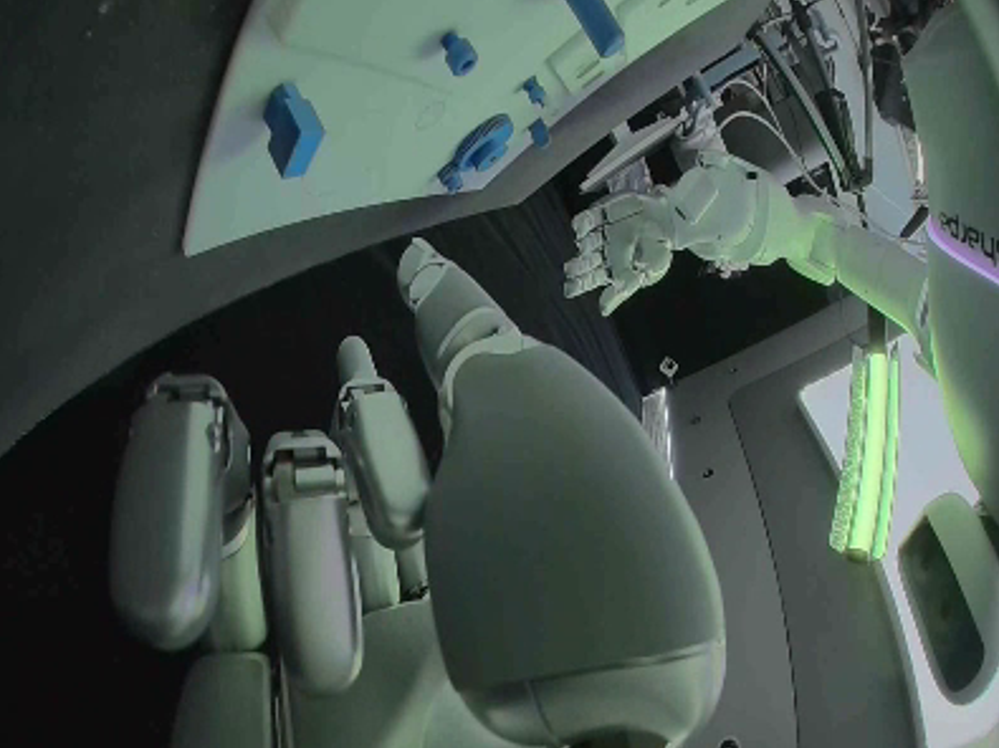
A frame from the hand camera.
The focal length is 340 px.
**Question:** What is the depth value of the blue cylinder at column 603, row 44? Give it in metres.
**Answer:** 0.119 metres

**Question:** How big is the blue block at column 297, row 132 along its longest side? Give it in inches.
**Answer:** 1.2 inches

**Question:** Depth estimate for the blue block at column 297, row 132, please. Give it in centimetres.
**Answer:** 10.2 centimetres

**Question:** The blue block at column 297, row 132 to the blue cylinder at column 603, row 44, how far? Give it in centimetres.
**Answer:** 14.0 centimetres

